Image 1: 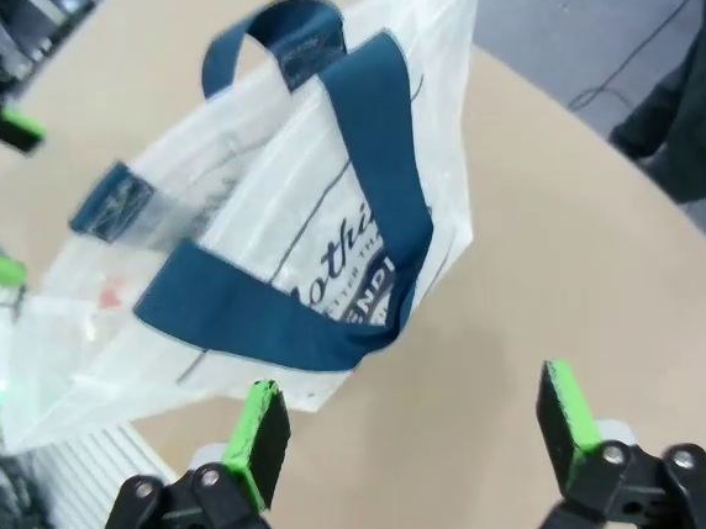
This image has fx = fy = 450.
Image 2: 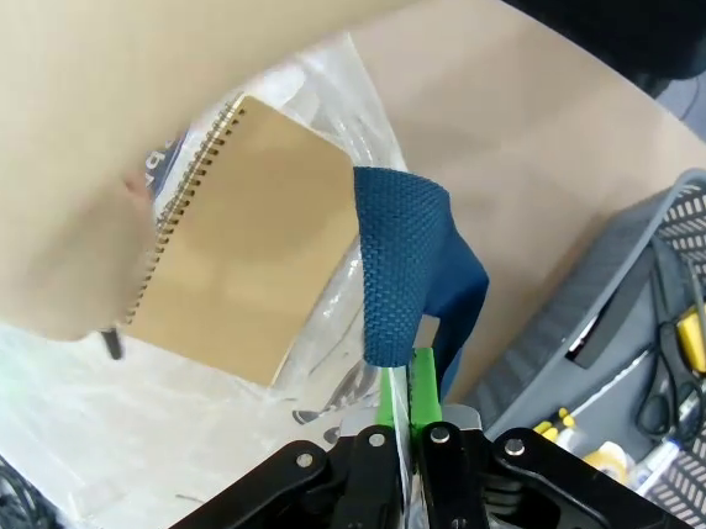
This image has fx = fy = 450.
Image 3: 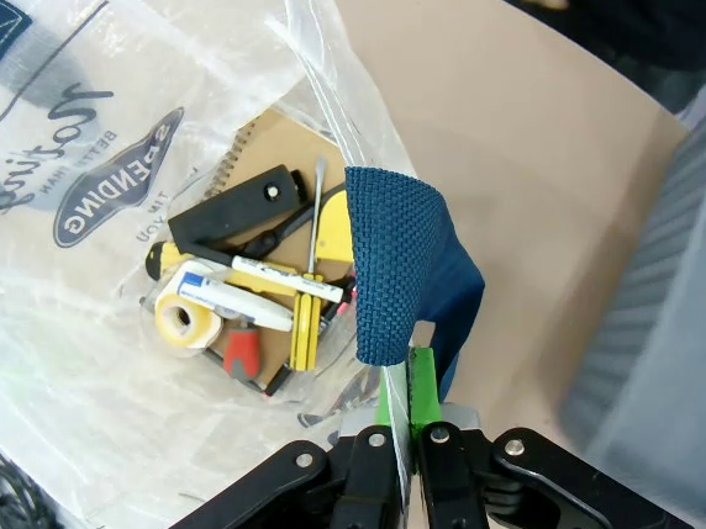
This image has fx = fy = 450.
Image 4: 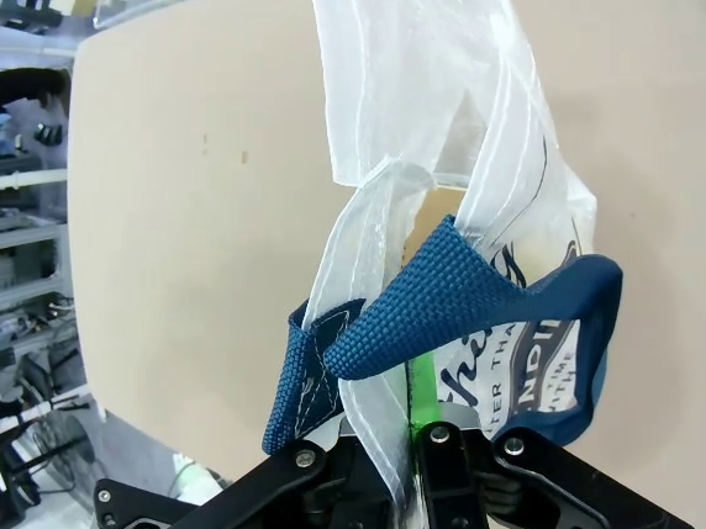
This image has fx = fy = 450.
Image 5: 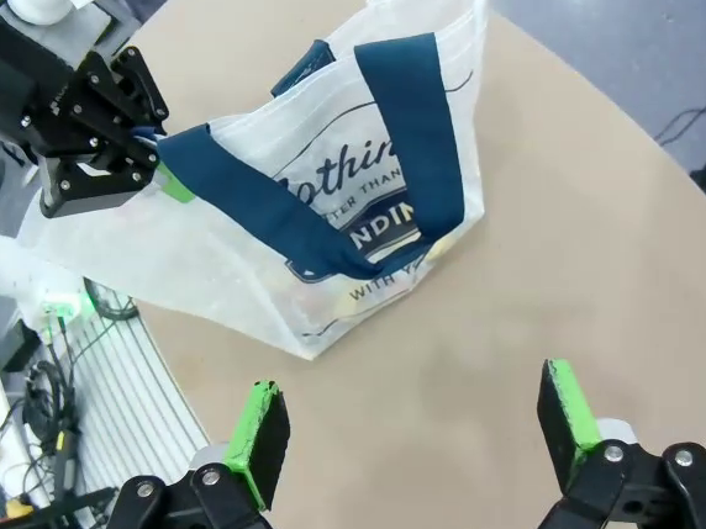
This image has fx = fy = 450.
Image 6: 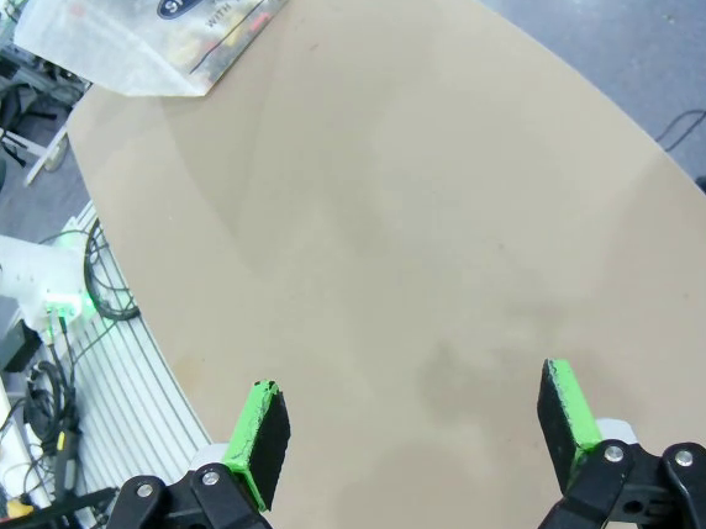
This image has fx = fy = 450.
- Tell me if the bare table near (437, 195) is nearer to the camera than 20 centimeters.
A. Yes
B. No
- B
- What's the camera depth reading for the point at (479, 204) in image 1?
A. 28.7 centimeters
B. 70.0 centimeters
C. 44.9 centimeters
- C
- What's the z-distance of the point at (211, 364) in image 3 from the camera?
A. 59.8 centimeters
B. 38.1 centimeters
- B
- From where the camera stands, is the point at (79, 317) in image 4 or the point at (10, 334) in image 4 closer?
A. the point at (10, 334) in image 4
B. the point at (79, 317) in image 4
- B
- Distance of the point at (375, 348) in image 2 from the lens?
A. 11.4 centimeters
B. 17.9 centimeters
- A
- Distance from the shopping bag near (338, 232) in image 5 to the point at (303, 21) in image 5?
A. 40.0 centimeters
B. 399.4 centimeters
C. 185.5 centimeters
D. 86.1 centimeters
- A
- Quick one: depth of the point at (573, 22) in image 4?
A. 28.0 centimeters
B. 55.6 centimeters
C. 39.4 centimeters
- A
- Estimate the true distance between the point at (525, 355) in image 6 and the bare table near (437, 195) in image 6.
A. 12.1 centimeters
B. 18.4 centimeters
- B
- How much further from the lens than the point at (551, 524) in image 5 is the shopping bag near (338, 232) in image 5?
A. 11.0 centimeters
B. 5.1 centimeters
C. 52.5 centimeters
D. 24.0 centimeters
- D
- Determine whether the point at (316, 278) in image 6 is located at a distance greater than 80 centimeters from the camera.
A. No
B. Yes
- A
